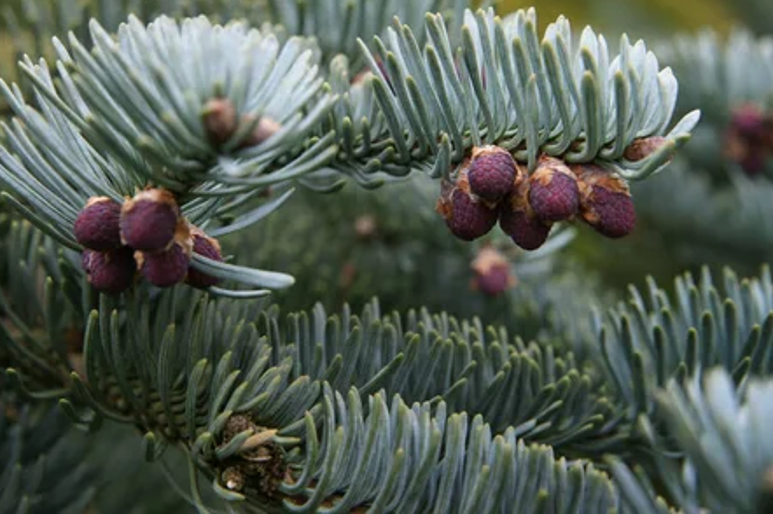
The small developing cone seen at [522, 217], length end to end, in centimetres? I'd say 1.2 cm.
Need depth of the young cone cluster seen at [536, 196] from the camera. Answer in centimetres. It's about 23.8 cm away.
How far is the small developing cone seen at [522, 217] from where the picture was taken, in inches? 9.6 in.
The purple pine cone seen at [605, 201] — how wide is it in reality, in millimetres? Looks like 8 mm.
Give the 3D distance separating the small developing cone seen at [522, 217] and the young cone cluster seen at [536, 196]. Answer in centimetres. 0.7 cm or so.
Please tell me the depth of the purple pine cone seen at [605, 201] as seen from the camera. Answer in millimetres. That's 242 mm.
